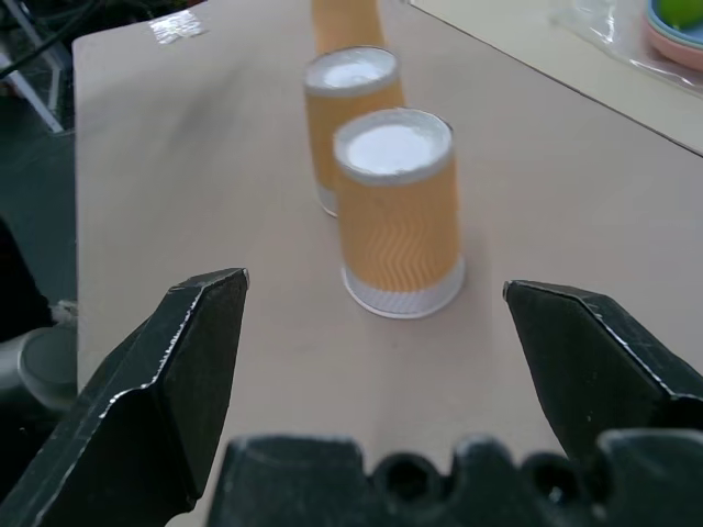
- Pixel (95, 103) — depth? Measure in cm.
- 49.0 cm
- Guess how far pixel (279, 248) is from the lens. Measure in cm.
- 29.2 cm
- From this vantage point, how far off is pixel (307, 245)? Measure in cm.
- 29.1 cm
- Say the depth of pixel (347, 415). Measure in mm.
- 210 mm
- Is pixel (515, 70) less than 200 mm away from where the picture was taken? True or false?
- false
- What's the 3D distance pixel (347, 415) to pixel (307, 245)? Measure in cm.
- 12.1 cm
